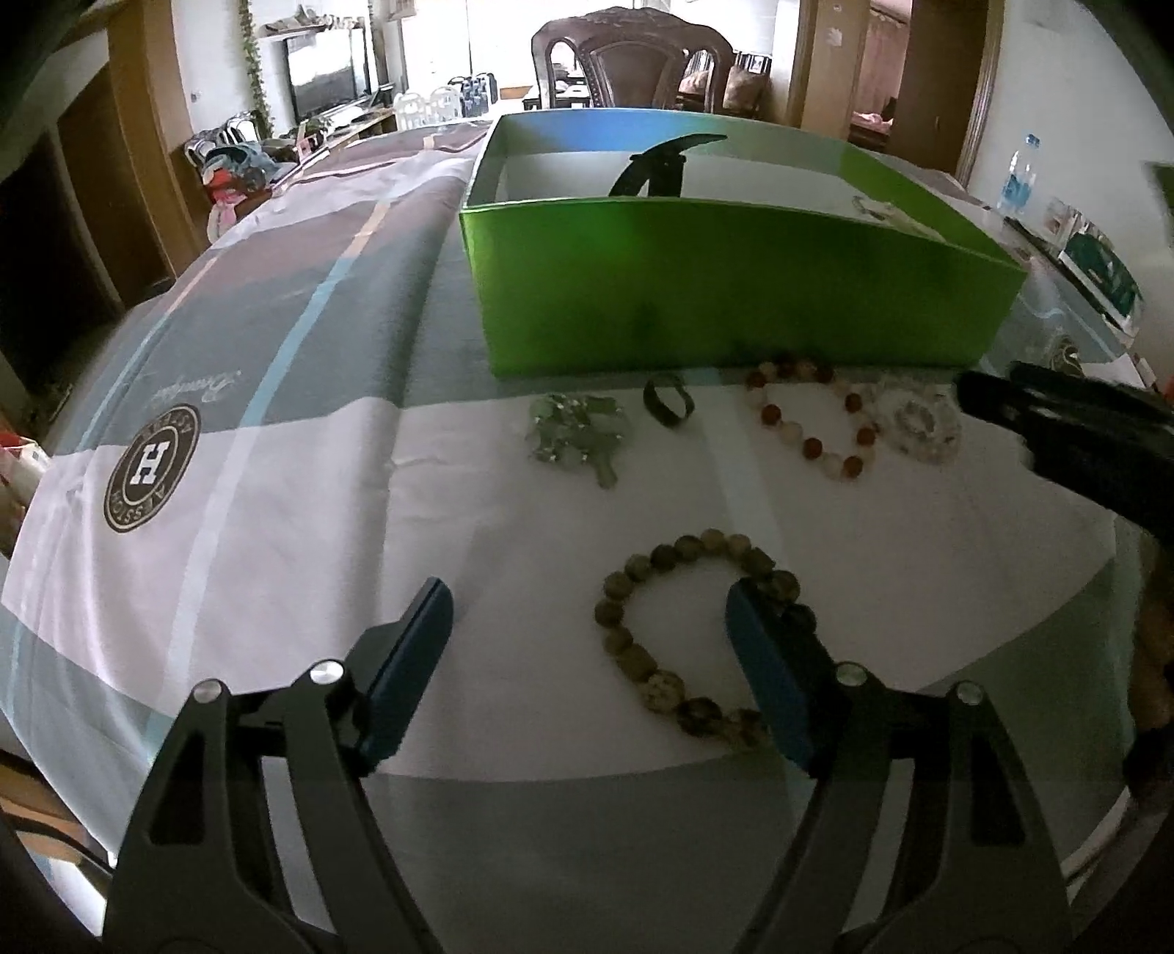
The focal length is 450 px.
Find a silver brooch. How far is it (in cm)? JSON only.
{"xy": [580, 437], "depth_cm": 15.3}
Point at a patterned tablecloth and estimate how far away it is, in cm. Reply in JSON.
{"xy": [221, 441], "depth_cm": 15.9}
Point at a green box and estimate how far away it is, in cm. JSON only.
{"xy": [734, 287], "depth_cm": 14.8}
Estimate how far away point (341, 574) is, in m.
0.12
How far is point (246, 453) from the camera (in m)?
0.15
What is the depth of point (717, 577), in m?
0.13
